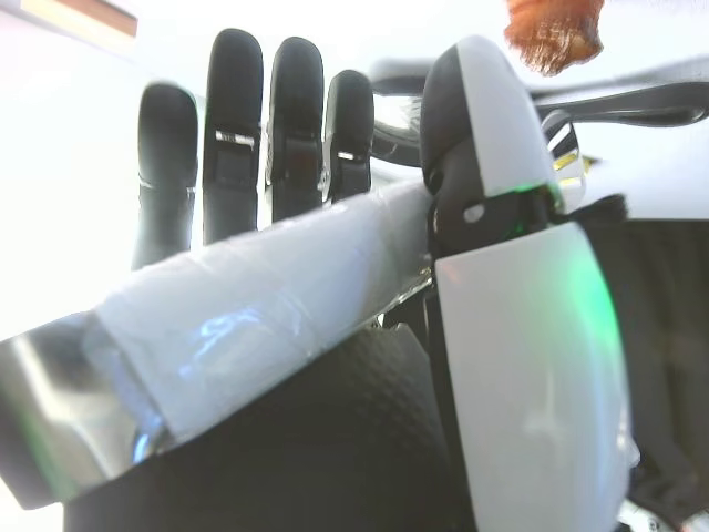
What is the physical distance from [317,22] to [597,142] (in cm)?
26.4

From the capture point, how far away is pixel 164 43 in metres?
0.268

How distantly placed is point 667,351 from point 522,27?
744 millimetres

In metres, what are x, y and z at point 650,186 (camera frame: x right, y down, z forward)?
(0.338, -0.113, 0.387)

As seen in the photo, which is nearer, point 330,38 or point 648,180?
point 330,38

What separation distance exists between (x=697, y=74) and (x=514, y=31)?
13.2 cm

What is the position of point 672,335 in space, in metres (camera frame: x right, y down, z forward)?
(0.605, 0.095, 0.643)

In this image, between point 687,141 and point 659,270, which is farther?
point 659,270

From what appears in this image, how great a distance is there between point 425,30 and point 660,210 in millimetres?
448

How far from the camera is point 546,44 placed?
0.159 meters

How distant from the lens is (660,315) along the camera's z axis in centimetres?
64.3

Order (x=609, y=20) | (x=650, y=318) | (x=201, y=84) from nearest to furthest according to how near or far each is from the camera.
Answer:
(x=609, y=20) → (x=201, y=84) → (x=650, y=318)

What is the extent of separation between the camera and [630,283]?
0.647m

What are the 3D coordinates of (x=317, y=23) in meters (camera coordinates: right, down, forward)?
(-0.025, -0.168, 0.220)

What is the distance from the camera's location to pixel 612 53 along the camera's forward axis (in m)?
0.193

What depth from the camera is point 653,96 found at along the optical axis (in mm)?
197

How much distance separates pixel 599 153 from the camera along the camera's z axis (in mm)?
334

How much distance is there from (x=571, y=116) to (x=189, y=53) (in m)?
0.299

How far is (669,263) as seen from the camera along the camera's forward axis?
25.46 inches

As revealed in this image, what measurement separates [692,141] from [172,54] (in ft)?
1.446

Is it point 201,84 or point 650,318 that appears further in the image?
point 650,318

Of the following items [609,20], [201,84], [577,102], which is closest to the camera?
[609,20]

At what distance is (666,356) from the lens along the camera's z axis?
0.640 metres
